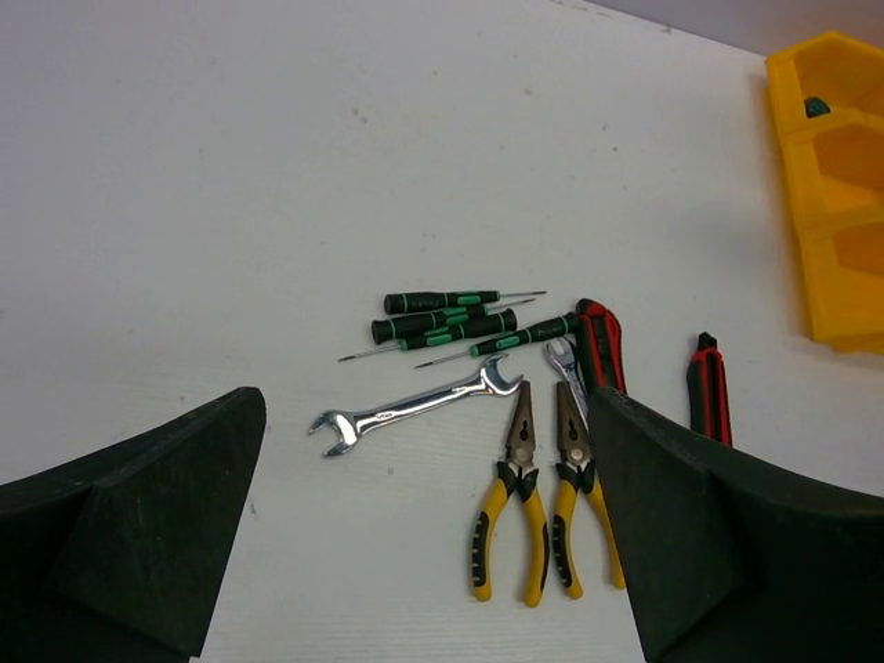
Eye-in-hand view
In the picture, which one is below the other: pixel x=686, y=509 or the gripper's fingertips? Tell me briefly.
In the picture, pixel x=686, y=509 is below the gripper's fingertips.
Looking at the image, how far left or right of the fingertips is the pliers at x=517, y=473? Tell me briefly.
6.0 cm right to line up with the pliers at x=517, y=473.
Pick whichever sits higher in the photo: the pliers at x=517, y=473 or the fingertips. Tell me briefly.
In the photo, the fingertips appear higher than the pliers at x=517, y=473.
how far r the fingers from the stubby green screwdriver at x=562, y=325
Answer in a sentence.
It's 32.1 cm.
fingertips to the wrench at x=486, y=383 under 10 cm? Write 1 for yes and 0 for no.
0
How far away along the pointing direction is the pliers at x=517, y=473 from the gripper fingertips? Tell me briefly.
Still 9.7 cm.
